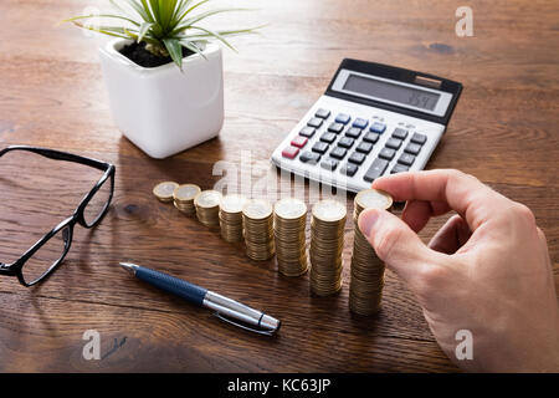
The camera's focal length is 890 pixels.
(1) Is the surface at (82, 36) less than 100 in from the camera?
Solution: Yes.
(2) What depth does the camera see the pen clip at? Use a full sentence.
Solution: From the look of it, the pen clip is 26.0 in from the camera.
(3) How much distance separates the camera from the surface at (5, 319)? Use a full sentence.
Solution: The distance between the lens and the surface at (5, 319) is 26.2 in.
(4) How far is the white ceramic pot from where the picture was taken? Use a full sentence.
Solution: The camera sees the white ceramic pot at a depth of 30.5 in.
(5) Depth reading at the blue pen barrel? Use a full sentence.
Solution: The distance between the lens and the blue pen barrel is 26.9 in.
